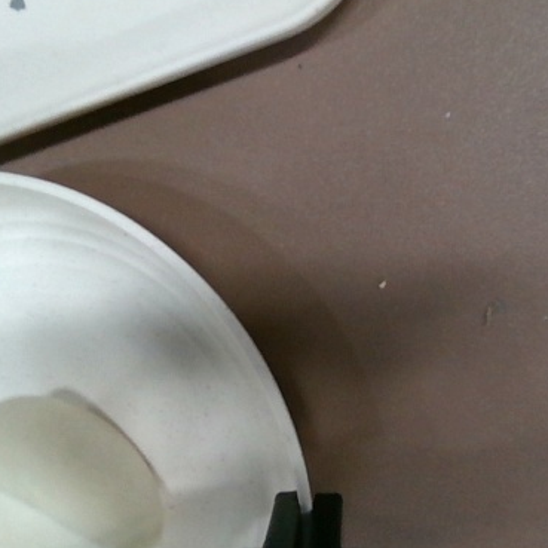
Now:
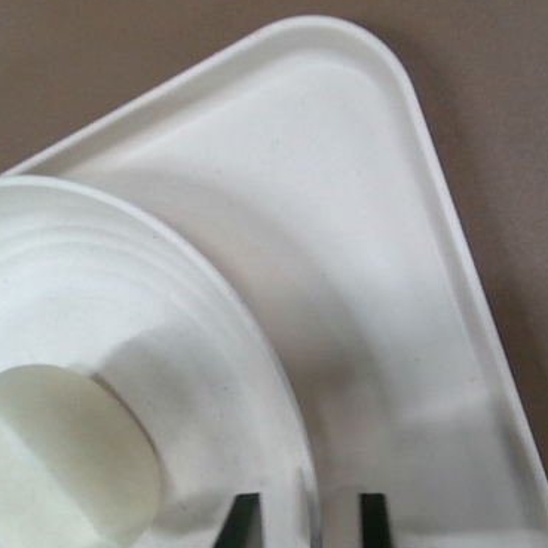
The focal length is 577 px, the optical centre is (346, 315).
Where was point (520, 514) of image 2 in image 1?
out of view
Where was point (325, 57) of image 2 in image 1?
out of view
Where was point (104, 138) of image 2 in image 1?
out of view
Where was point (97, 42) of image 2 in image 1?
out of view
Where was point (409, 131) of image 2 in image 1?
out of view
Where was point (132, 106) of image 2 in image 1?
out of view
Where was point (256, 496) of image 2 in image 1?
on the gripper
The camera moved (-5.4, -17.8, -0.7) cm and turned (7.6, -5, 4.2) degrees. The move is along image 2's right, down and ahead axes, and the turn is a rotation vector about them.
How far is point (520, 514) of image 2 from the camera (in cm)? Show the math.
Match in image 1: out of view, so can't triangulate
Estimated depth ≈ 15.8 cm
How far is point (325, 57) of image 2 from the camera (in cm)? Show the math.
Match in image 1: out of view, so can't triangulate
Estimated depth ≈ 16.3 cm
